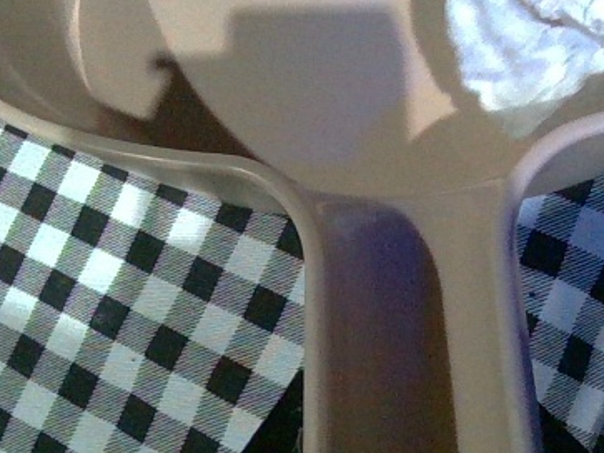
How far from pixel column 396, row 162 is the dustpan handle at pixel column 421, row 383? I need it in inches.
3.1

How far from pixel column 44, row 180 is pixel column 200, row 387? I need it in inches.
3.2

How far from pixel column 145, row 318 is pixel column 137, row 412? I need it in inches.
1.0

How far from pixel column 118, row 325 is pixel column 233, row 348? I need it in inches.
1.4

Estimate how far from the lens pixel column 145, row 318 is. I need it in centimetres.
18.5

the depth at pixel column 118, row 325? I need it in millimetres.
187

